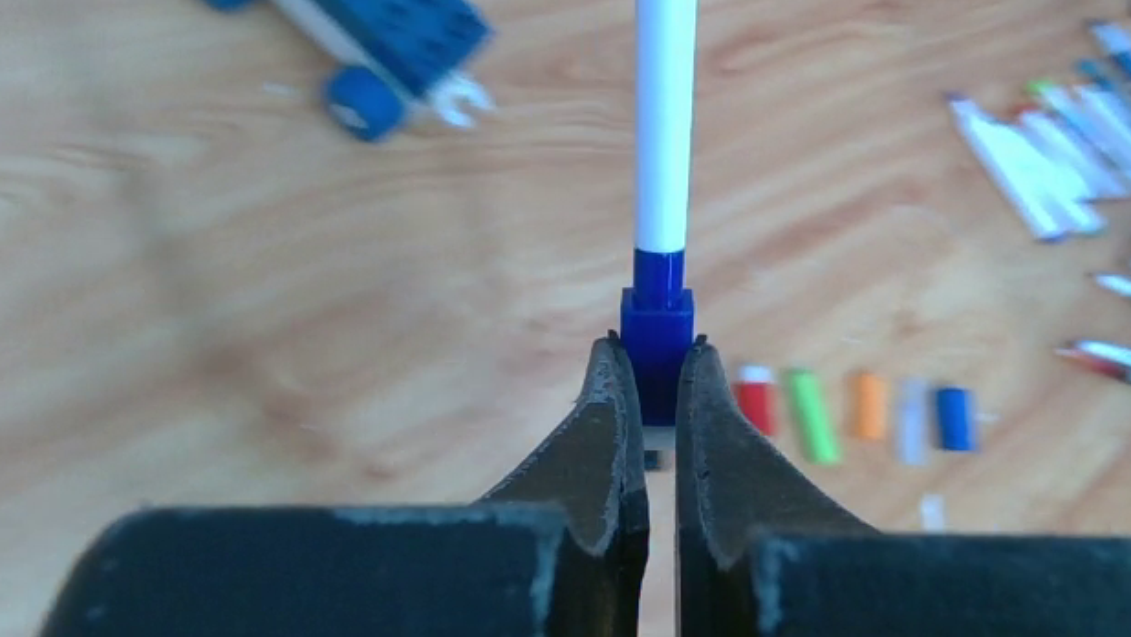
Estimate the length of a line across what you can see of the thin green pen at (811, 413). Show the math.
Real size ≈ 4.3 cm
Edge pixels: (799, 370), (826, 463)
Size in pixels = √((826 − 799)² + (463 − 370)²) = 97 px
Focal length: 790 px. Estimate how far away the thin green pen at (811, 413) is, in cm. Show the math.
Distance = focal length × real size ÷ size in pixels = 790 × 4.3 ÷ 97 = 35.0 cm
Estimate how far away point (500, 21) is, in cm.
33.0
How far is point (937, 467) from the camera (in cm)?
39.4
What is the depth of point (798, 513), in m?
0.07
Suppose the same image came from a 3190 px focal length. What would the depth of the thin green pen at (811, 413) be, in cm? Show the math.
Distance = focal length × real size ÷ size in pixels = 3190 × 4.3 ÷ 97 = 141.4 cm
